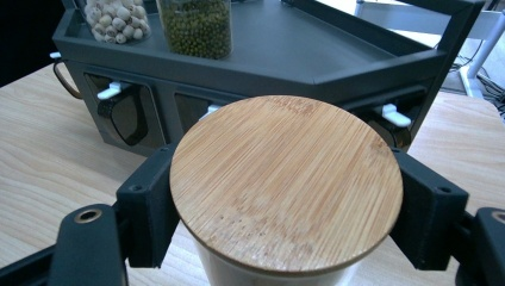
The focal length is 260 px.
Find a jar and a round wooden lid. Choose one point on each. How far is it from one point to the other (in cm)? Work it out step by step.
Jar: pixel (195, 19), depth ≈ 21.4 cm
Round wooden lid: pixel (286, 187), depth ≈ 6.9 cm
Offset across the image ≈ 12.7 cm
Depth offset = 21.4 − 6.9 = 14.5 cm
Total distance = √(offset across the image² + depth offset²) = √(12.7² + 14.5²) = 19.3 cm
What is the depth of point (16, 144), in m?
0.357
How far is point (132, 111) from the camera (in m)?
0.253
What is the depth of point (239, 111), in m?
0.095
